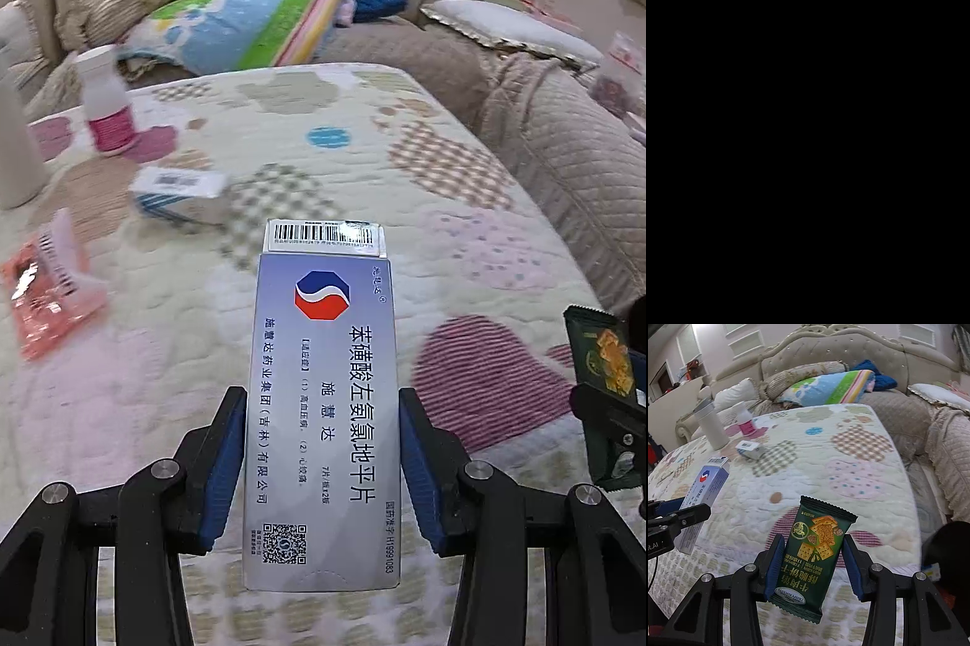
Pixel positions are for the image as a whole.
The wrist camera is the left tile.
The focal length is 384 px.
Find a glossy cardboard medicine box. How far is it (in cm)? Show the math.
Position in the image: (324, 424)
Opposite edges: (248, 406), (398, 408)
Size in pixels = √((398 − 248)² + (408 − 406)²) = 150 px
Real size ≈ 4.4 cm
Distance = focal length × real size ÷ size in pixels = 384 × 4.4 ÷ 150 = 11.3 cm
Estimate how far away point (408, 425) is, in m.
0.100
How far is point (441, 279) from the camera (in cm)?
24.8
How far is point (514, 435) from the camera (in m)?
0.189
